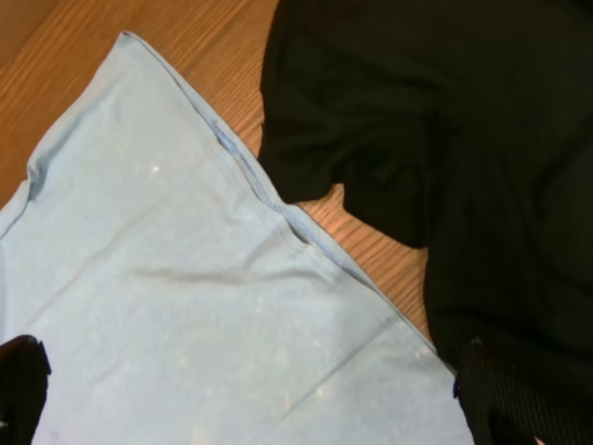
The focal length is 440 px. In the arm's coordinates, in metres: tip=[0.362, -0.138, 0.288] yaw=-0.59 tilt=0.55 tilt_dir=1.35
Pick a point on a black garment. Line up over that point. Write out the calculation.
Black garment: pixel (478, 75)
Going straight down, the gripper lands at: (328, 265)
Offset right in the image ~ 0.122 m
Offset up in the image ~ 0.154 m
Image right, in the arm's axes = (cos(yaw), sin(yaw)) = (cos(-0.59), sin(-0.59)) = (0.831, -0.556)
Image up, in the arm's axes = (-sin(yaw), cos(yaw)) = (0.556, 0.831)
Move = offset right * image right + offset up * image up = 0.122 * (0.831, -0.556) + 0.154 * (0.556, 0.831) = (0.187, 0.060) m
Target = tip + move = (0.362, -0.138) + (0.187, 0.060) = (0.549, -0.078) m
Length of the move = sqrt(0.187**2 + 0.060**2) = 0.196 m
Already lined up (within 0.02 m)? 0.196 >= 0.02, so no
